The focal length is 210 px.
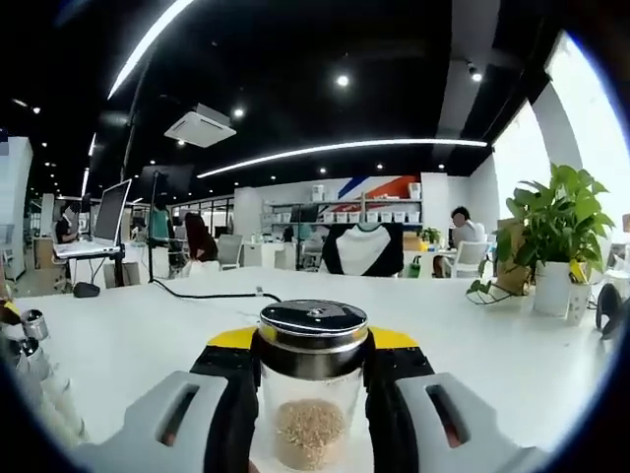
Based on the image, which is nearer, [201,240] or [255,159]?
[201,240]

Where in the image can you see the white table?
[138,334]

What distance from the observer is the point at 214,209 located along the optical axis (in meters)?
5.319

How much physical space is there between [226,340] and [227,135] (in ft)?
11.352

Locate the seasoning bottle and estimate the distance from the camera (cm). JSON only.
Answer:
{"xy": [313, 393], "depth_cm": 7.8}

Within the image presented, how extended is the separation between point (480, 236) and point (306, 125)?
326.7cm

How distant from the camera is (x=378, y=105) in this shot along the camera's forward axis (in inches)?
103.52

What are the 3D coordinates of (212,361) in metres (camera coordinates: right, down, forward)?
(-0.039, 0.049, 0.064)

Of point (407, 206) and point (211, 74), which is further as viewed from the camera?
point (407, 206)

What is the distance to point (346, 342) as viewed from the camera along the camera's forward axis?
82 millimetres

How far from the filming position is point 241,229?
545.8cm

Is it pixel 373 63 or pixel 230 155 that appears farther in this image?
pixel 230 155

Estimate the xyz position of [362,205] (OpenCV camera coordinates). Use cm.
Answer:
(116.0, -71.0, 473.2)

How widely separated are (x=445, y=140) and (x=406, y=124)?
0.754 metres

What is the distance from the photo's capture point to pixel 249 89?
2306 mm

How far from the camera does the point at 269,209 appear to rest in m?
5.686

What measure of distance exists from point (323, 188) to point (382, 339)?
533.8 centimetres

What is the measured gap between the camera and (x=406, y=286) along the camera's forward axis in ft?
2.255

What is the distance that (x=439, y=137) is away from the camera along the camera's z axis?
3150 mm
